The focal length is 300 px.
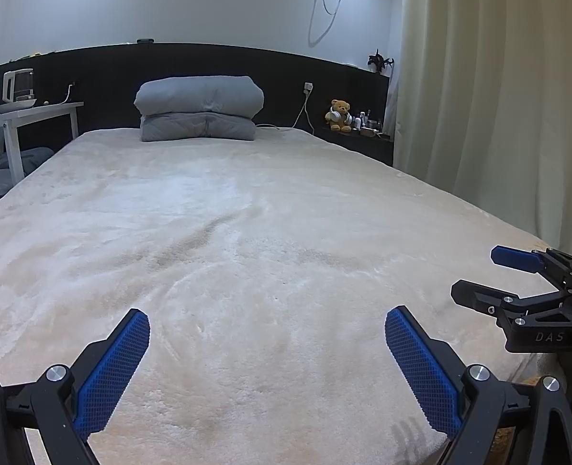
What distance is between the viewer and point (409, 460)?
20.2cm

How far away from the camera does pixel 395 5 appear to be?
76.52 inches

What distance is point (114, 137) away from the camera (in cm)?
131.7

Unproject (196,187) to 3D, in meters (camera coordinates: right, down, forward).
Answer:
(-0.218, -0.109, 0.692)

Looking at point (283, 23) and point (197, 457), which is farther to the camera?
point (283, 23)

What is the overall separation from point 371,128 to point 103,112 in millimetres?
2006

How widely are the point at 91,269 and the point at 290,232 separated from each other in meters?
0.325

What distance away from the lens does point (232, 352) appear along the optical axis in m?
0.267

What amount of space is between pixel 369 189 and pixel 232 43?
157.3cm

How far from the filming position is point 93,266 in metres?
0.337

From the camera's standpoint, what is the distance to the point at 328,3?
5.927 ft

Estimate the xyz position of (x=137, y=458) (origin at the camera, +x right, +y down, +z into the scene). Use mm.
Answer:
(-111, 175, 156)

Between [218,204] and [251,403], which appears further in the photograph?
[218,204]

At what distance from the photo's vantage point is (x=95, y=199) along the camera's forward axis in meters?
0.559

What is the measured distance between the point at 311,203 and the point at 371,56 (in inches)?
85.79

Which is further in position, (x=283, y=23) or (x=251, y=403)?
(x=283, y=23)

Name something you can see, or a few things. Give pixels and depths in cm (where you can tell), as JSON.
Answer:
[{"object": "cream plush blanket", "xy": [249, 246], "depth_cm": 45.2}, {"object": "folded grey quilt", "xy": [199, 107], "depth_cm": 137.7}, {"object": "clear electric kettle", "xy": [16, 88]}, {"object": "small brown teddy bear", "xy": [340, 115], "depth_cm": 209.0}]

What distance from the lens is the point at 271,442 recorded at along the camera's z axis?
7.85 inches
